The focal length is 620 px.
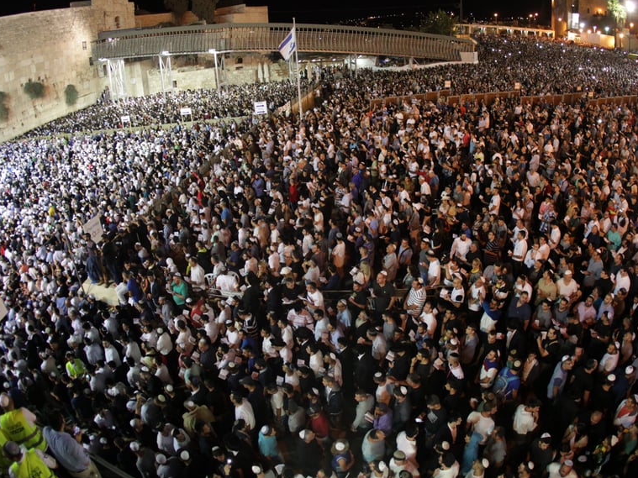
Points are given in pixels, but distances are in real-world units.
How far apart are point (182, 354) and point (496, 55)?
104 ft

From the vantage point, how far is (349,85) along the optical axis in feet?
77.8

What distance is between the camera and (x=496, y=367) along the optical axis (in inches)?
234

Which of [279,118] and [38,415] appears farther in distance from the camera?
[279,118]

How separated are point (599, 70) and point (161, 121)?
58.0ft

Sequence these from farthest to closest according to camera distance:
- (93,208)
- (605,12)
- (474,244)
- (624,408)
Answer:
(605,12)
(93,208)
(474,244)
(624,408)

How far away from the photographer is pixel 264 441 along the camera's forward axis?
5.54 meters

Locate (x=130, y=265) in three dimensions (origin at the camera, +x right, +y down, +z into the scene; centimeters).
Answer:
(-275, 37, 932)

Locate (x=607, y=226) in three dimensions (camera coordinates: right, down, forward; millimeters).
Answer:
(4009, -172, 8280)

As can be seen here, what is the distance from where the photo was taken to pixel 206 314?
24.9ft

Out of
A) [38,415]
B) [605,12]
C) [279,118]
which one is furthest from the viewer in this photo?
[605,12]

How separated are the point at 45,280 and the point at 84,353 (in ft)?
12.6

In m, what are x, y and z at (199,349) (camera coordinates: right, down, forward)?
(-1.32, 1.22, 7.05)

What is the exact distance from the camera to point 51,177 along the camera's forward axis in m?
19.3

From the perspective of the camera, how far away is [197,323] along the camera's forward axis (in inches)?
312

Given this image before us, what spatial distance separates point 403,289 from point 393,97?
12848 mm

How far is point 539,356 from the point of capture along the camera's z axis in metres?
6.25

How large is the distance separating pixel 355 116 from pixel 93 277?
26.4ft

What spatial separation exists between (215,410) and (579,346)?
12.2 feet

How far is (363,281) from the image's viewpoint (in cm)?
774

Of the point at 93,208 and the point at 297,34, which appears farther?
the point at 297,34

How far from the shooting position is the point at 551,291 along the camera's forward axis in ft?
23.0
